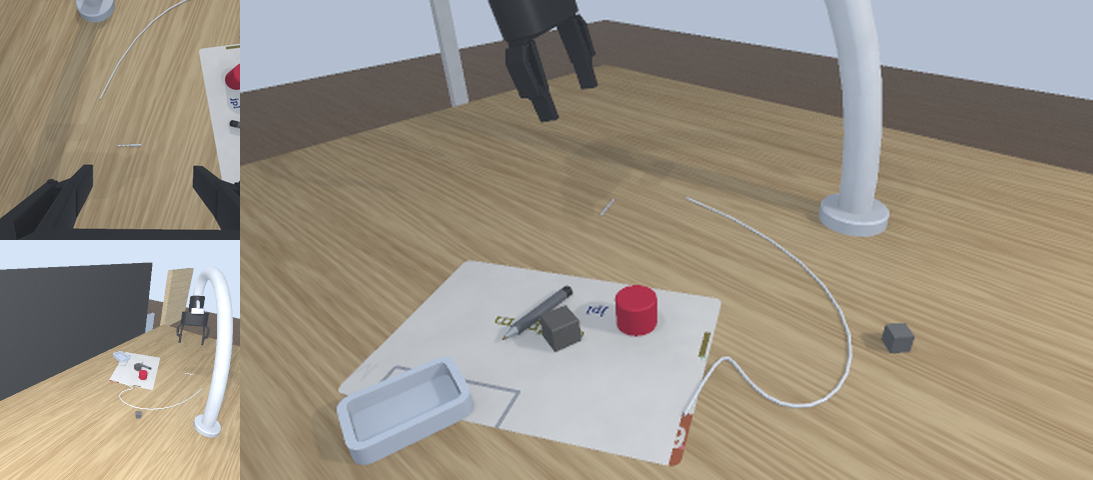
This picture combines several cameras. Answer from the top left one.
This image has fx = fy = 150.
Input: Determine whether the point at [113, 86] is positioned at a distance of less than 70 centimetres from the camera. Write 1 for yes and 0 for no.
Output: 1
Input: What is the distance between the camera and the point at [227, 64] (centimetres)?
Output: about 29.9 centimetres
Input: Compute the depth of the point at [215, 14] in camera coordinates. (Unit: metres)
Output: about 0.318 metres
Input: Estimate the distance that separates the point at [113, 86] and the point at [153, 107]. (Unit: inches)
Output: about 3.8 inches
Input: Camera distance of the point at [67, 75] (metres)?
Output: about 0.358 metres
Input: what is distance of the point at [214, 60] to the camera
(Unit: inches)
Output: about 12.0 inches
